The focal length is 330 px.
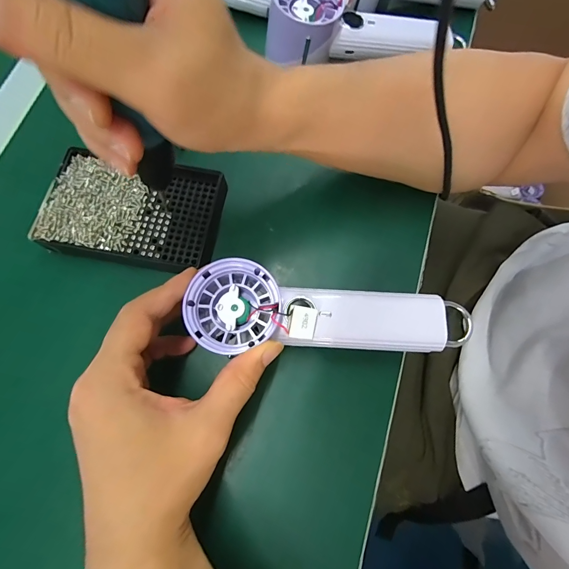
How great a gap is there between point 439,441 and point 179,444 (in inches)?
13.20

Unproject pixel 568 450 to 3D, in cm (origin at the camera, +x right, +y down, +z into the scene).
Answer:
(21.6, 12.6, 25.1)

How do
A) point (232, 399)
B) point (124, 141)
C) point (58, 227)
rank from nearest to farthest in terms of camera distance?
point (124, 141), point (232, 399), point (58, 227)

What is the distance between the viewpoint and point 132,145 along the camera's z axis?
15.7 centimetres

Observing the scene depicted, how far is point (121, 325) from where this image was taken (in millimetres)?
181

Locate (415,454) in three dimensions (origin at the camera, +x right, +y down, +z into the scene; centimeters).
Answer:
(14.9, 19.3, 37.6)

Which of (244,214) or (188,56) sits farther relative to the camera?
(244,214)

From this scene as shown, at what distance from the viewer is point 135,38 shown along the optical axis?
118mm

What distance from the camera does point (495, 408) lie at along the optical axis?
1.062 feet

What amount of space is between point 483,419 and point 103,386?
0.34m

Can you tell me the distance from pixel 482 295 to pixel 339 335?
0.27 m

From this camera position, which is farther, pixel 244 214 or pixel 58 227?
pixel 244 214

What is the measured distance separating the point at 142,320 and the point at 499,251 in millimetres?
429

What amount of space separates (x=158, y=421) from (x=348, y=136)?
7.79 inches

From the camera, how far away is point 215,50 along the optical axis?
0.14m

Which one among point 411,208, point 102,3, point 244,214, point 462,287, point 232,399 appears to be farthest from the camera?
point 462,287

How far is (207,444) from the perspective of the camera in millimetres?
167

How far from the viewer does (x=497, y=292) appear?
385 millimetres

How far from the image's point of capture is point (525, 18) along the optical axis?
88.9cm

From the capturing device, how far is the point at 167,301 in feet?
0.65

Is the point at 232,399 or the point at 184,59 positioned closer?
the point at 184,59

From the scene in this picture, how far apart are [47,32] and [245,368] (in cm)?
16.6

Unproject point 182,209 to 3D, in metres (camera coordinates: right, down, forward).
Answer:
(-0.086, -0.064, 0.277)
